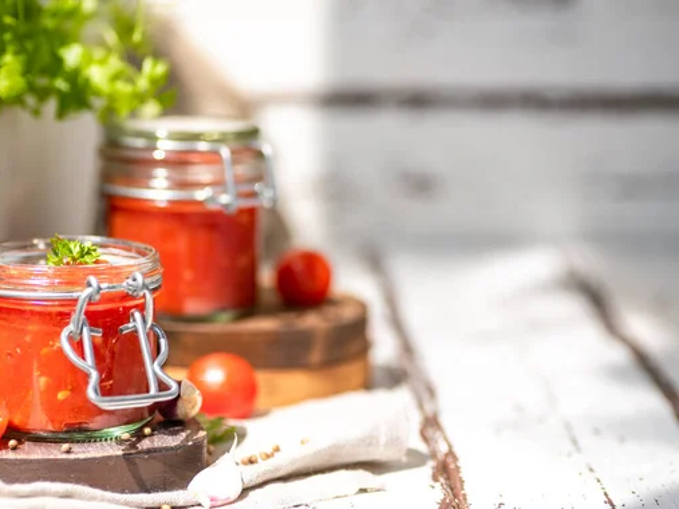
depth from camera for the garlic clove at pixel (218, 481)
A) 0.756 meters B) 0.315 meters C) 0.204 meters D) 0.488 meters
=> A)
the depth at the glass lid at pixel (181, 130)?
A) 0.590 meters B) 0.909 meters C) 0.383 meters D) 1.400 meters
=> B)
I need the depth offset of the second glass jar at pixel (192, 208) relative to the metal wire bail clasp at pixel (131, 326), please.
A) 0.079 meters B) 0.151 meters
=> B)
how far between the garlic clove at pixel (218, 481) and the glass jar with clip lid at pixel (70, 336)
A) 0.091 meters B) 0.035 meters C) 0.057 meters
=> A)
Depth-wise, which is further back, the glass jar with clip lid at pixel (70, 336) or the point at (15, 190)?
A) the glass jar with clip lid at pixel (70, 336) B) the point at (15, 190)
=> B)
Do you think the point at (117, 367) or the point at (610, 269) is closer to the camera?
A) the point at (610, 269) B) the point at (117, 367)
=> B)
How far back from the lens is the point at (264, 363)?
A) 1.360 meters B) 0.906 meters
=> B)
